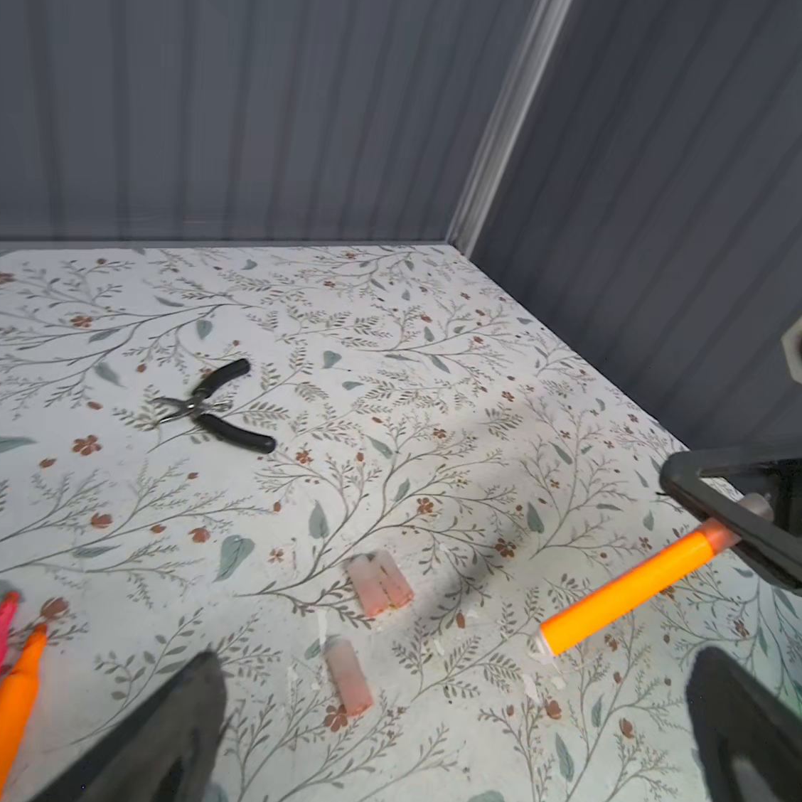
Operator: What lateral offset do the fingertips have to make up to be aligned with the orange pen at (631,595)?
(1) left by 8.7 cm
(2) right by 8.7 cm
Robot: 2
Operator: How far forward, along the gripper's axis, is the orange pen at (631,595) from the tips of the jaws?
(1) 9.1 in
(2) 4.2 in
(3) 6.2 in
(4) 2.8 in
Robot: 2
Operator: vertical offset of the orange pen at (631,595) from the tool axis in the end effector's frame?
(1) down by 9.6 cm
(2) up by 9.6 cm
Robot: 1
